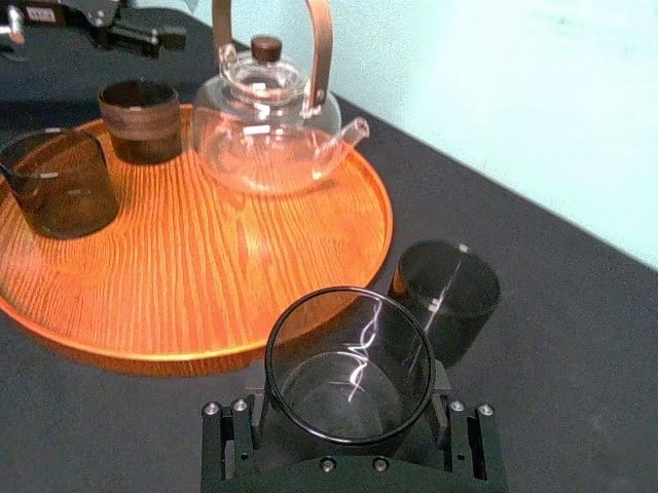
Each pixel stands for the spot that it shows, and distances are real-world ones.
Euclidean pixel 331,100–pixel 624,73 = 25.1 cm
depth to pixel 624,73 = 34.2 cm
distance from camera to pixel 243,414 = 15.0 cm
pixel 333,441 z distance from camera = 15.3 cm
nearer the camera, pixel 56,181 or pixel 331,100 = Pixel 56,181
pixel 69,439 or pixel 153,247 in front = Pixel 69,439
